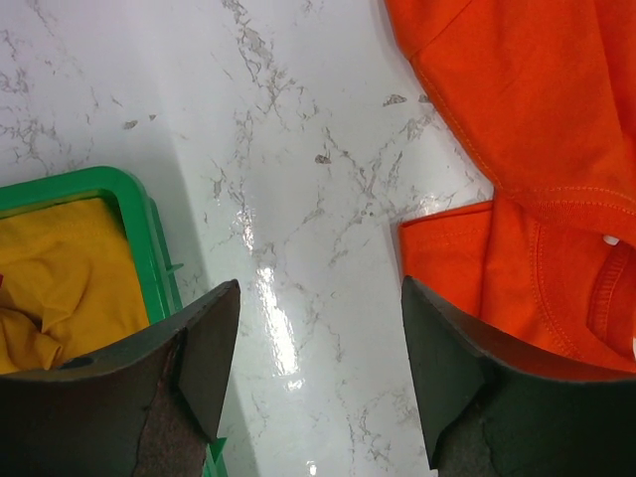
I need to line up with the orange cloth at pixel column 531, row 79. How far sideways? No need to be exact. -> right: 13 centimetres
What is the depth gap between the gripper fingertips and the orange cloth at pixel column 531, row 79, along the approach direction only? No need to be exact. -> 15 centimetres
